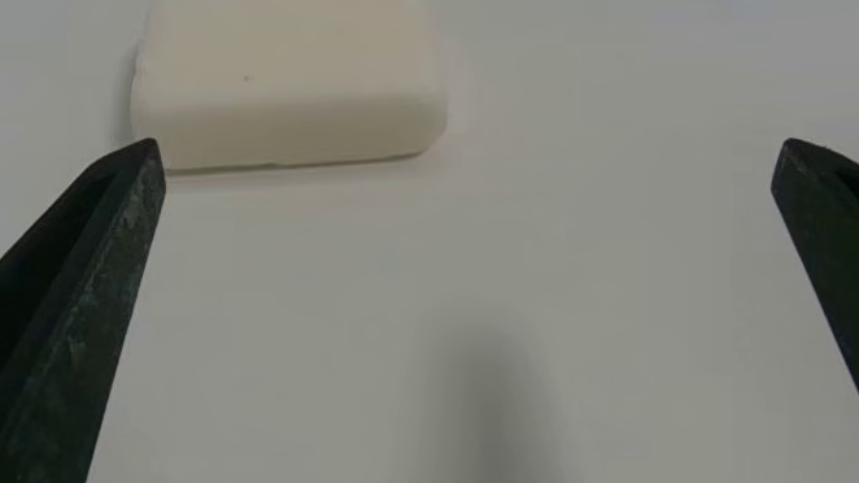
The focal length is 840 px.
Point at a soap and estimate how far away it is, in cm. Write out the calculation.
Location: (291, 70)
Edge pixels: (130, 83), (442, 62)
Apparent span = √((442 − 130)² + (83 − 62)²) = 313 px
True span ≈ 8.5 cm
Distance from the camera = focal length × true span / apparent span = 840 × 8.5 / 313 = 22.8 cm
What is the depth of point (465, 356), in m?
0.20
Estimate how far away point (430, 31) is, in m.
0.24
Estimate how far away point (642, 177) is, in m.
0.23
